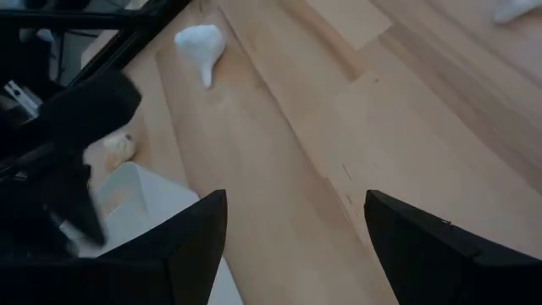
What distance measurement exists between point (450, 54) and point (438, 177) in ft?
0.340

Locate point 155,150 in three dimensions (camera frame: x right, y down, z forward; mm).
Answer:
(-161, -5, 373)

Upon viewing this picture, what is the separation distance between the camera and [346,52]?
0.272 metres

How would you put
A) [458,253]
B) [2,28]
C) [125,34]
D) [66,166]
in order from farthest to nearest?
[125,34]
[2,28]
[66,166]
[458,253]

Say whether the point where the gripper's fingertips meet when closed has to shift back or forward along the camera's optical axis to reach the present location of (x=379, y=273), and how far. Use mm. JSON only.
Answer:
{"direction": "forward", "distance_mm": 87}

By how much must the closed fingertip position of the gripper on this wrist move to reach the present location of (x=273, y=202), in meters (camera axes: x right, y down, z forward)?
(-0.011, 0.027, 0.148)

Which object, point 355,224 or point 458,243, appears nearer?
point 458,243

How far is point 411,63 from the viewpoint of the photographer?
23.6 cm

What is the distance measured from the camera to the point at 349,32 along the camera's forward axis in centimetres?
27.9

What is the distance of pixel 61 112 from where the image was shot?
0.141m

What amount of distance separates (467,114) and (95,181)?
18.77 inches

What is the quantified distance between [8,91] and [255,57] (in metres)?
0.419

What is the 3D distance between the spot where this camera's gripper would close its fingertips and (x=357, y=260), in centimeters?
12.6

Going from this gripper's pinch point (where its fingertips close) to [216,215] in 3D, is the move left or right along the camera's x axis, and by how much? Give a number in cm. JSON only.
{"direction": "left", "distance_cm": 2.9}

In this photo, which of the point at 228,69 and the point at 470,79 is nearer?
the point at 470,79

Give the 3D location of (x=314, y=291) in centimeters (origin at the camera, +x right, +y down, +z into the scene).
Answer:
(3.2, 10.6, 21.3)

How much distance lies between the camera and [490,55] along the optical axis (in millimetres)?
207

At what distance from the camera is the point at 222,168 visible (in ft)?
0.992

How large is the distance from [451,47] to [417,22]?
1.66 inches

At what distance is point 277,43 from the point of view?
0.325 m

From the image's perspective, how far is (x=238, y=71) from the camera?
34.2 centimetres

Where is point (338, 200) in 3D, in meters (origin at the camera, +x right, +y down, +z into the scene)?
(0.053, 0.038, 0.228)

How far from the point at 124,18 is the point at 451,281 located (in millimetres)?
530

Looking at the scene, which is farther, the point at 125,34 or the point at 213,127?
the point at 125,34

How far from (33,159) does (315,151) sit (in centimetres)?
20.1

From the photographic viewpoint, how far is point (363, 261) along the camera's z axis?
203mm

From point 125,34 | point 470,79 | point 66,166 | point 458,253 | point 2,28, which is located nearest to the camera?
point 458,253
